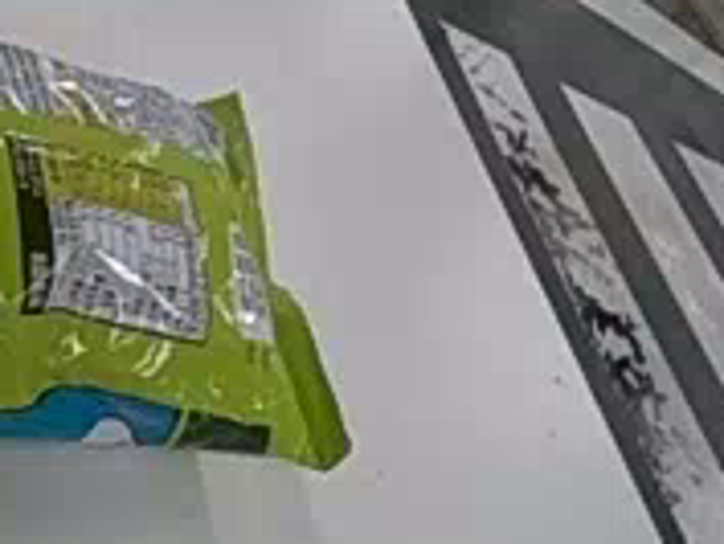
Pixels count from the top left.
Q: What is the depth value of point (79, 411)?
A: 0.250 metres
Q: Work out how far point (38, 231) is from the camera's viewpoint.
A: 0.230 metres
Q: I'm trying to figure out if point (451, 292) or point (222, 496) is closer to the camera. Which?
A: point (222, 496)
